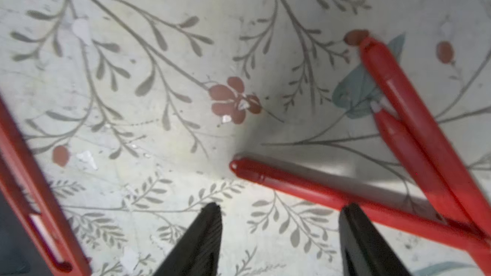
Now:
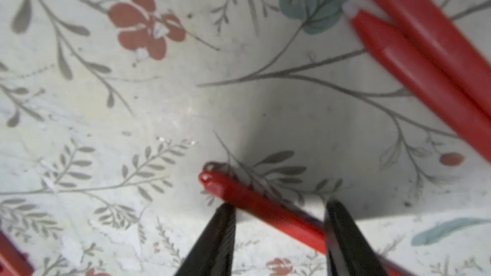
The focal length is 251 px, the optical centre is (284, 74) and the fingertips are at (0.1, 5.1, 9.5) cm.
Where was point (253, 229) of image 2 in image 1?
[283, 255]
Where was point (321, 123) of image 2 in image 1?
[350, 179]
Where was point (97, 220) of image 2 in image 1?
[157, 236]
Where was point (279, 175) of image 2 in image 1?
[311, 215]
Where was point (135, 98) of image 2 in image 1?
[213, 148]
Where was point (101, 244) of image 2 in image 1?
[155, 256]
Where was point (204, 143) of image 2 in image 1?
[258, 185]
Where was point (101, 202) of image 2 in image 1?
[165, 222]
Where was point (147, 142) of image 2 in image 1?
[214, 180]
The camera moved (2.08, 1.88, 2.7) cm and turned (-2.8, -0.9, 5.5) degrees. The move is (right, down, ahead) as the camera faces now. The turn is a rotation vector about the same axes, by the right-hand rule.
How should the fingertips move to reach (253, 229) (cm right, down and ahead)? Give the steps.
Same point in image 1: (283, 255)
Lens distortion: small
Corrected for the turn = (283, 255) rotated by (2.8, 0.9, -5.5) degrees = (303, 236)
Parallax in x = 303 - 253 = 50 px
Pixels from centre = 303 - 284 = 19 px
Depth = (focal length × move right - pixels from centre × move ahead) / parallax = (251 × 2.08 - 19 × 2.7) / 50 = (522.08 - 51.3) / 50 = 470.78 / 50 = 9.4 cm
Right of the camera ≈ -1.2 cm
Down from the camera ≈ 5.4 cm
Offset = (right, down, depth) - fingertips = (-1.2, 5.4, 9.4) - (0.1, 5.1, 9.5) = (-1.3, 0.3, -0.1) cm
Would the fingertips close on that exact spot? yes
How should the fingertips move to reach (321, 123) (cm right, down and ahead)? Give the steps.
Same point in image 1: (350, 179)
Lens distortion: small
Corrected for the turn = (350, 179) rotated by (2.8, 0.9, -5.5) degrees = (362, 158)
Parallax in x = 362 - 321 = 41 px
Pixels from centre = 362 - 284 = 78 px
Depth = (focal length × move right - pixels from centre × move ahead) / parallax = (251 × 2.08 - 78 × 2.7) / 41 = (522.08 - 210.6) / 41 = 311.48 / 41 = 7.6 cm
Right of the camera = (x - centre x) × depth / focal length = (321 - 284) × 7.6 / 251 = 1.1 cm
Down from the camera = (y - centre y) × depth / focal length = (123 - 74) × 7.6 / 251 = 1.5 cm
Offset = (right, down, depth) - fingertips = (1.1, 1.5, 7.6) - (0.1, 5.1, 9.5) = (1.0, -3.6, -1.9) cm
Would the fingertips close on that exact spot? no
